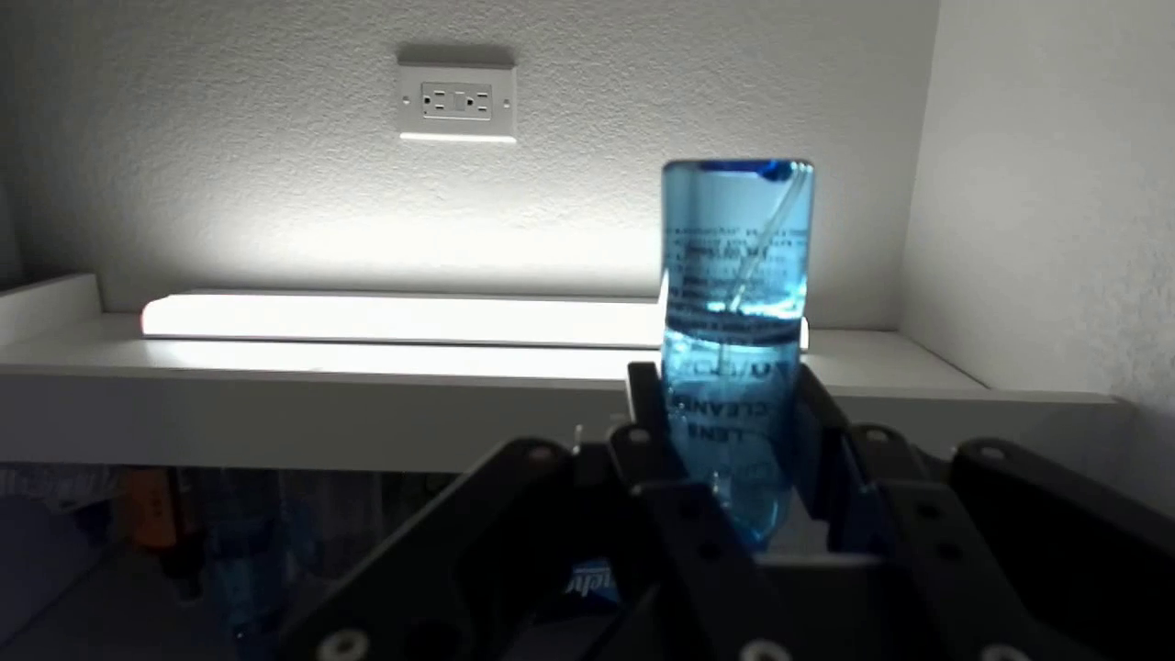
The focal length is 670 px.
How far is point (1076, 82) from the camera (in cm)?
46.5
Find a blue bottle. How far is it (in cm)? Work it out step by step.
Position in the image: (736, 209)
Edges: (662, 354), (799, 354)
Size in the image = 799 − 662 = 137 px
True size ≈ 2.9 cm
Distance from the camera = focal length × true size ÷ size in the image = 670 × 2.9 ÷ 137 = 14.2 cm
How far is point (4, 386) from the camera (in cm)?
40.2
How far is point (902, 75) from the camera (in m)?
0.65
